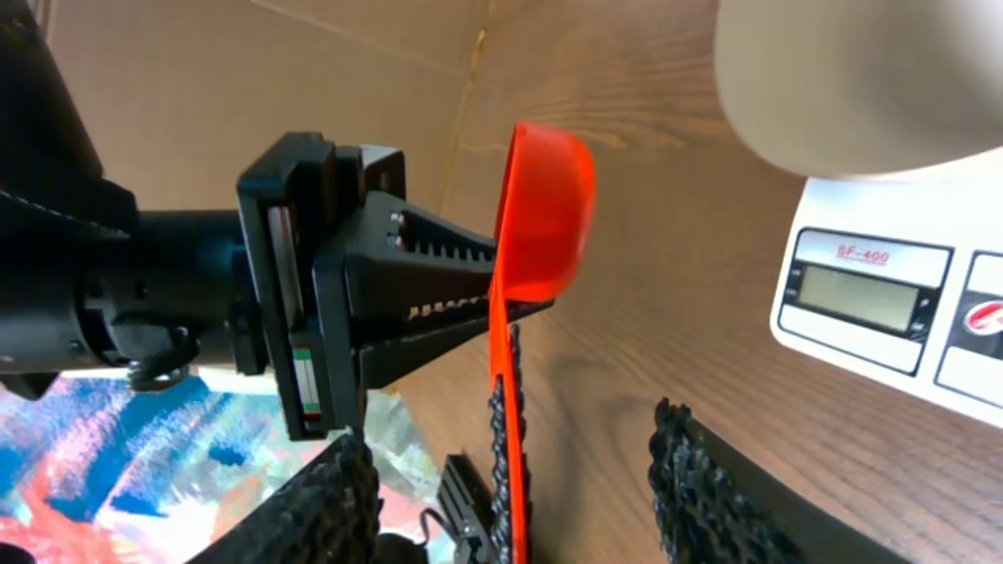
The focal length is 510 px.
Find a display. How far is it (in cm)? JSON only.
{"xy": [875, 300], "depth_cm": 22.5}
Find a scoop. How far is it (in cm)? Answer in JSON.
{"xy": [549, 193], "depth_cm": 16.0}
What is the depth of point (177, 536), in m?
0.893
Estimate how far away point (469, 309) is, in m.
0.186
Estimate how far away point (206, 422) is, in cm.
86.9
